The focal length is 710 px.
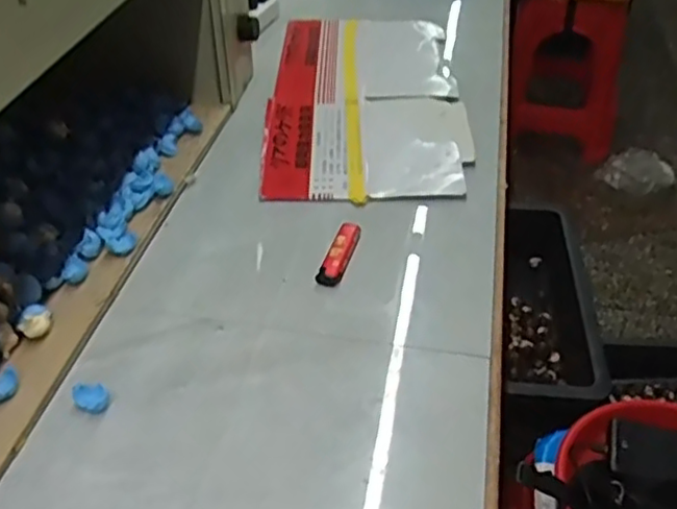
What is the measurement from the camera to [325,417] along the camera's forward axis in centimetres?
50.2

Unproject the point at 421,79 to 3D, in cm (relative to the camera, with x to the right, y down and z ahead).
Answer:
(10.0, -21.1, 85.6)

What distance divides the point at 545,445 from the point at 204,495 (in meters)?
0.503

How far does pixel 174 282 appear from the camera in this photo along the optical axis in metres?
0.608

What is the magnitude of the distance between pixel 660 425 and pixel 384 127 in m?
0.453

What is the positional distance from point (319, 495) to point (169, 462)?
10.3 cm

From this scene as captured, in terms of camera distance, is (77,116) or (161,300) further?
(77,116)

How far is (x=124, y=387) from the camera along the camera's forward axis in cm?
52.3

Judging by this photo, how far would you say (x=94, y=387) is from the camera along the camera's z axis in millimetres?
511

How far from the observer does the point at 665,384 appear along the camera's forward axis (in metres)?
1.309

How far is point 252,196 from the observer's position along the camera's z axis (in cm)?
69.2

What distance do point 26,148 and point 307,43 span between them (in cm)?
38.7

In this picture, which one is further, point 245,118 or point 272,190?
point 245,118

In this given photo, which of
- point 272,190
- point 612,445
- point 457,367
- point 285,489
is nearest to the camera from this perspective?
point 285,489

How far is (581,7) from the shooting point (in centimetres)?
175.5

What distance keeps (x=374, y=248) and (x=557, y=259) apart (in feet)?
1.887

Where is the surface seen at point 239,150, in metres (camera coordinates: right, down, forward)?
(-0.105, -0.109, 0.746)

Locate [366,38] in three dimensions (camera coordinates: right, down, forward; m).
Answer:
(0.036, -0.282, 0.923)

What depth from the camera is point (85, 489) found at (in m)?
0.461

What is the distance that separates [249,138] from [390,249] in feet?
0.760

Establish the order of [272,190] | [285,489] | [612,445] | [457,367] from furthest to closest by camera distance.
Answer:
[612,445] → [272,190] → [457,367] → [285,489]

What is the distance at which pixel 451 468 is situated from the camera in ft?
1.564

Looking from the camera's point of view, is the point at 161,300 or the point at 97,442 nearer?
the point at 97,442
